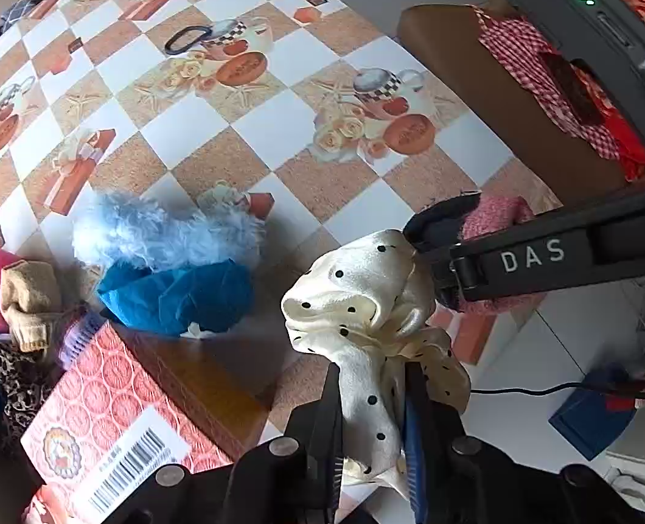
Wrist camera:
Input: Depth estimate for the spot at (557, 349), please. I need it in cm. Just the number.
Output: 85.1
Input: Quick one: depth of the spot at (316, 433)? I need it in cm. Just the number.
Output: 8.3
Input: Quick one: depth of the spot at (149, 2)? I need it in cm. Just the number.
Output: 34.5
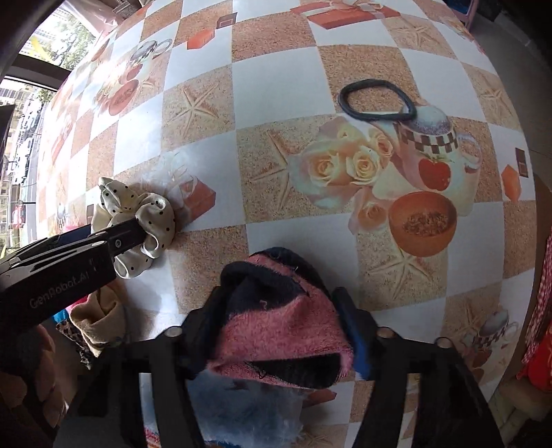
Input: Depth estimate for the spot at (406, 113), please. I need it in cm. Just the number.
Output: 10.0
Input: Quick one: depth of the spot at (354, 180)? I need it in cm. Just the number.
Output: 11.6
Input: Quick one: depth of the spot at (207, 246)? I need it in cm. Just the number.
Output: 13.7
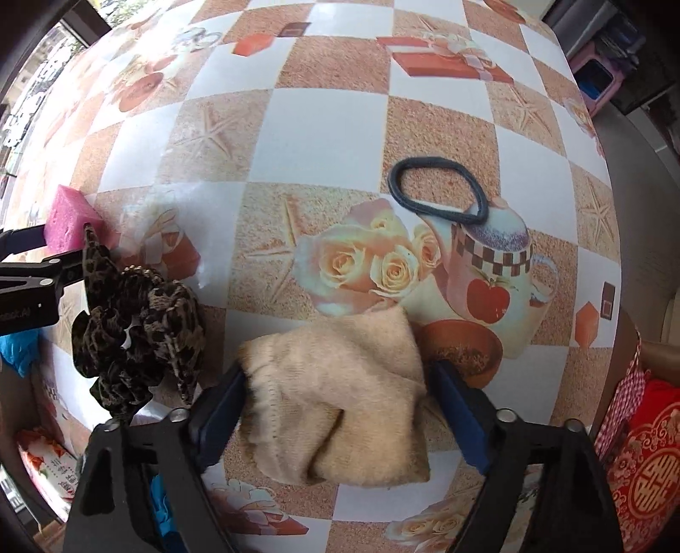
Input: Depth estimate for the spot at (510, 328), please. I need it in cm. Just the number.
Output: 11.0
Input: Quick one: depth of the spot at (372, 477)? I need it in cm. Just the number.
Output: 7.8
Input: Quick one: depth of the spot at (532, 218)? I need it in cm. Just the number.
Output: 11.1
